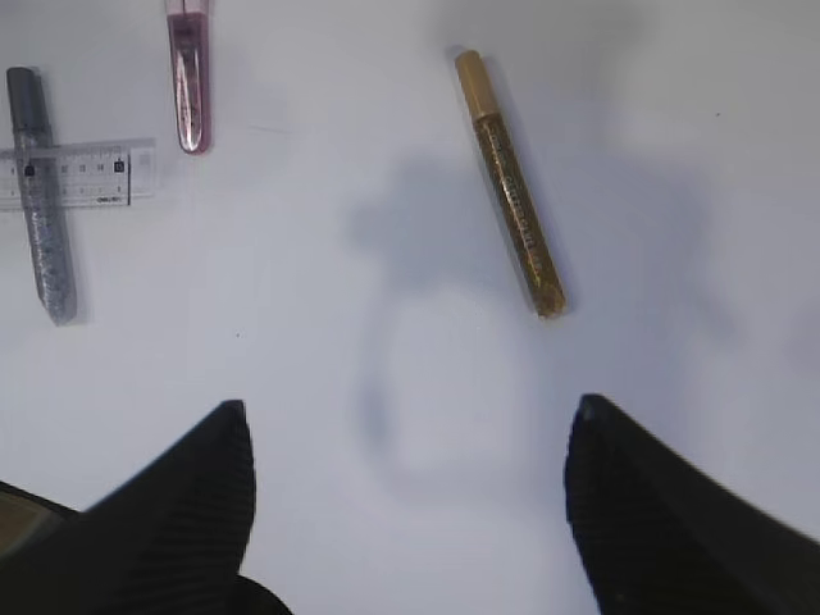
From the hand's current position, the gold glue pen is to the right.
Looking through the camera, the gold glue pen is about 11 inches away.
